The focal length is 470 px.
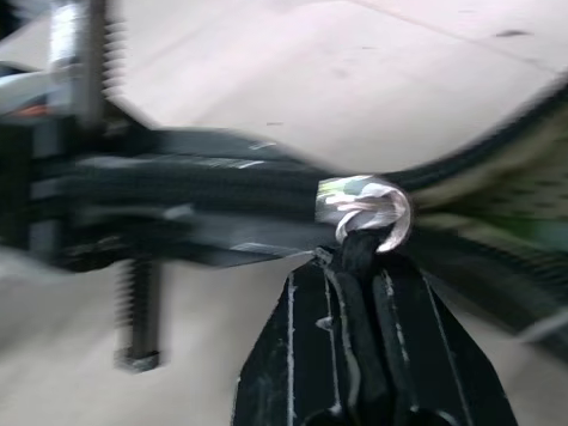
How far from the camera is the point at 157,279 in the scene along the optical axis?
0.15 meters

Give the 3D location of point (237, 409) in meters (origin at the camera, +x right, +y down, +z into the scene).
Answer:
(-0.006, 0.025, 0.060)

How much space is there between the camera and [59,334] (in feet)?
0.74

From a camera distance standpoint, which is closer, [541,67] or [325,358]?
[325,358]

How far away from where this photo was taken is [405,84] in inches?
9.92

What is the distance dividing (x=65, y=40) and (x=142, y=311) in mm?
80

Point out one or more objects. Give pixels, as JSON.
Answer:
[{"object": "silver slider ring", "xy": [365, 211]}]

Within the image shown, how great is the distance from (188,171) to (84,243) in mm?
38

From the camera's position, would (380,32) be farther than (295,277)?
Yes

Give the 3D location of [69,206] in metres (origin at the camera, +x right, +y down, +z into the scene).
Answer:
(-0.051, -0.002, 0.113)

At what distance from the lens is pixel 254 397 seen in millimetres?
60

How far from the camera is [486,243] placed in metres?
0.09

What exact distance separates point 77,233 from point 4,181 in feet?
0.07

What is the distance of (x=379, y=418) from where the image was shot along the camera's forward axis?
0.194 ft

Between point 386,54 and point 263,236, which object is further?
point 386,54

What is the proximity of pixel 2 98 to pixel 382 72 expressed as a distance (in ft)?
0.66

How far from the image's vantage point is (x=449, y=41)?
0.26 metres

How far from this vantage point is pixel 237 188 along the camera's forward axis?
9.7cm
